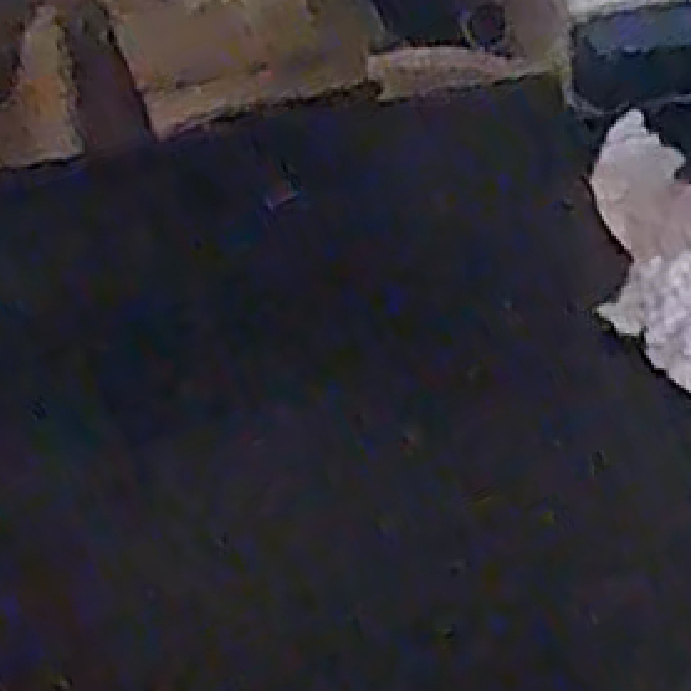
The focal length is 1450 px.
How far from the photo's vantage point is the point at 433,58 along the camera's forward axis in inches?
30.66

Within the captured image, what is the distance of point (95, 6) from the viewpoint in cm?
90.3

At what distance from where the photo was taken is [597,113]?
67.4 cm

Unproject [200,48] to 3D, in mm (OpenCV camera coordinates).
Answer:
(-92, -189, 930)

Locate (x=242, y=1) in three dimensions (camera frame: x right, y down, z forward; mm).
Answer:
(-64, -215, 913)

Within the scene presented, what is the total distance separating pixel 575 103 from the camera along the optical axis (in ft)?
2.209

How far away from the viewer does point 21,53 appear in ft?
3.026

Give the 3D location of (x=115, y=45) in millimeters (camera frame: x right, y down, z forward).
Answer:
(-143, -188, 924)

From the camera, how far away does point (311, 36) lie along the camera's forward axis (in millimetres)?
945

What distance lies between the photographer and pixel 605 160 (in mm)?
640

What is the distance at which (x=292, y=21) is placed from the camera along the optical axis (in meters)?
0.932

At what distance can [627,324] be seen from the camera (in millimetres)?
584
